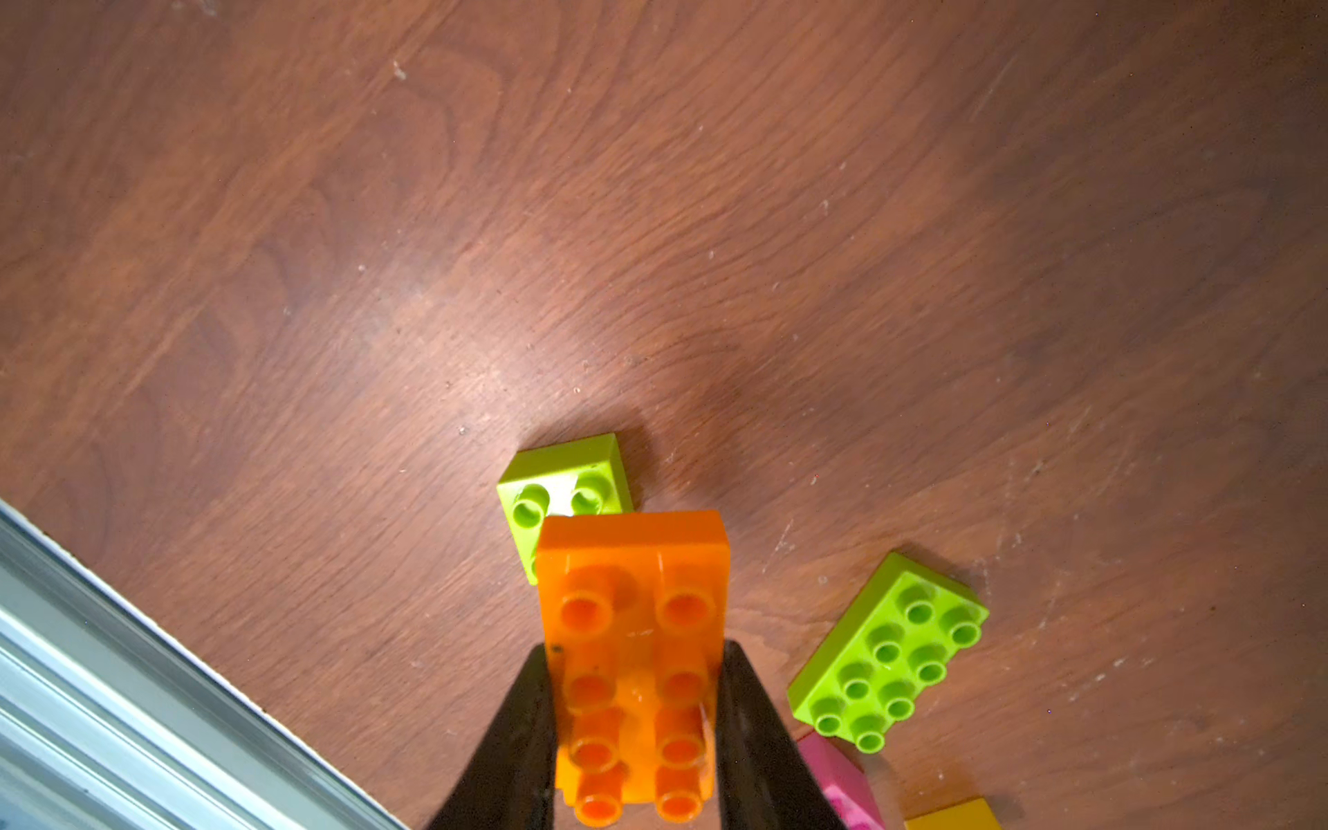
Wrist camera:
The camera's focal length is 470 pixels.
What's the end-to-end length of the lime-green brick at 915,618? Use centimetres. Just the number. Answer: 6.3
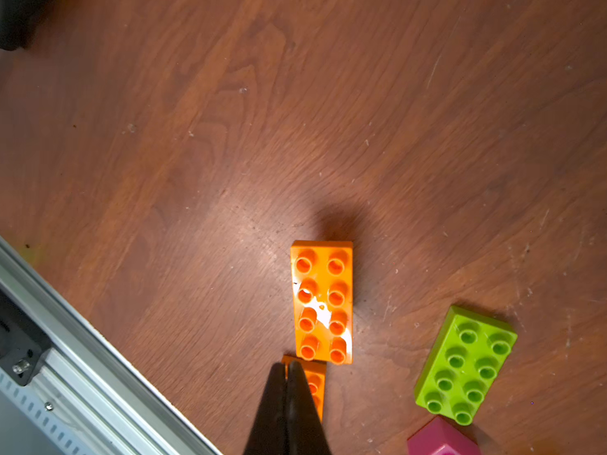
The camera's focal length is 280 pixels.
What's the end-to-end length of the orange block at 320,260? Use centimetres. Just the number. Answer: 6.4
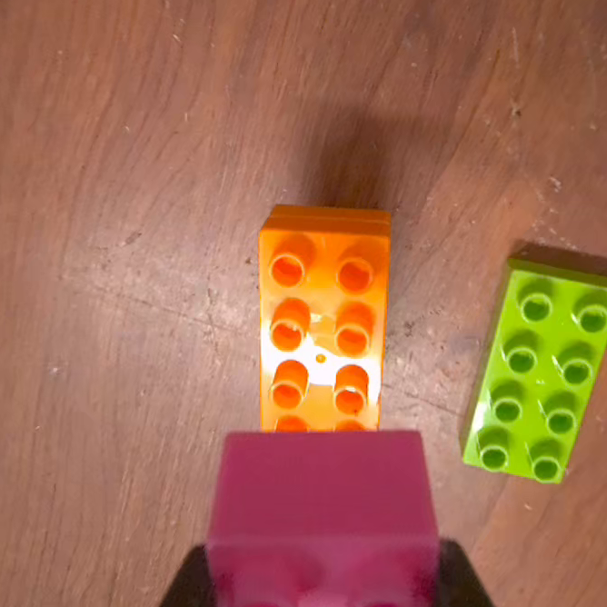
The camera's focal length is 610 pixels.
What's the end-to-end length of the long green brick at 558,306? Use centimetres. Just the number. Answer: 6.4
